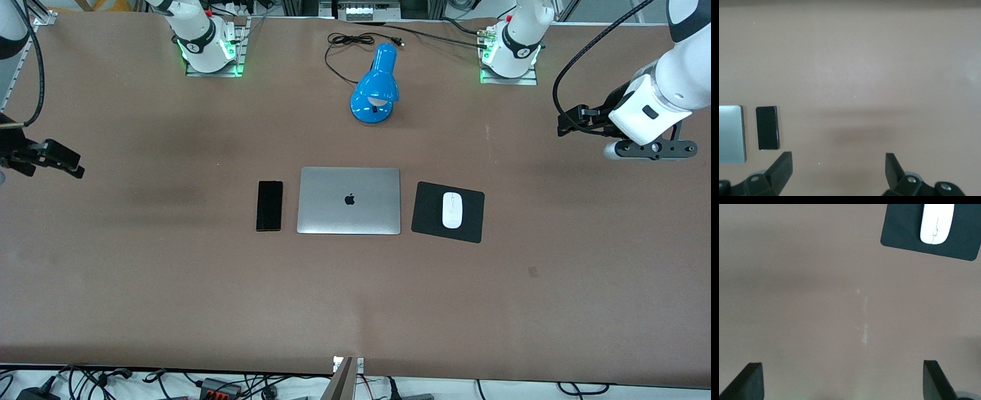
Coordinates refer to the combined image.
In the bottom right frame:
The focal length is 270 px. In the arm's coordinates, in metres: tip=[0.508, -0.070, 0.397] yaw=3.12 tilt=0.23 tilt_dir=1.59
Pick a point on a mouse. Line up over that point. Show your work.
Mouse: pixel (937, 216)
Spot straight below the gripper: (854, 232)
Error right in the image ≈ 0.162 m
Error up in the image ≈ 0.032 m
Image right, in the arm's axes = (cos(yaw), sin(yaw)) = (cos(3.12), sin(3.12)) = (-1.000, 0.022)
Image up, in the arm's axes = (-sin(yaw), cos(yaw)) = (-0.022, -1.000)
Move = error right × image right + error up × image up = 0.162 × (-1.000, 0.022) + 0.032 × (-0.022, -1.000) = (-0.163, -0.028) m
New position = tip + move = (0.508, -0.070) + (-0.163, -0.028) = (0.345, -0.098) m
Length of the move = √((-0.163)² + (-0.028)²) = 0.165 m
Lined up to begin with (within 0.02 m)? 0.165 ≥ 0.02, so no
